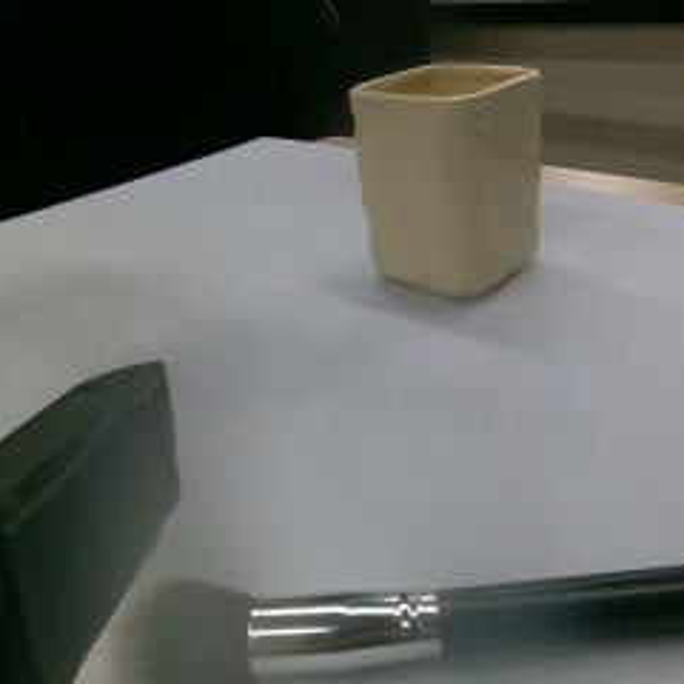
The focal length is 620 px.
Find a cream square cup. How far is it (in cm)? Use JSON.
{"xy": [446, 115], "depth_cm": 28.3}
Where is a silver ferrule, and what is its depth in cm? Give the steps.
Pixel: (314, 634)
Edge pixels: (248, 639), (436, 627)
Span in the image = √((436 − 248)² + (639 − 627)²) = 188 px
Actual span ≈ 5.0 cm
Distance = focal length × actual span ÷ span in the image = 620 × 5.0 ÷ 188 = 16.5 cm
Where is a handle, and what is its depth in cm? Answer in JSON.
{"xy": [651, 602], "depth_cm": 16.5}
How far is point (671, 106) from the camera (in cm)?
140.8
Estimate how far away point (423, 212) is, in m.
0.317
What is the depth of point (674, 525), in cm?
20.2
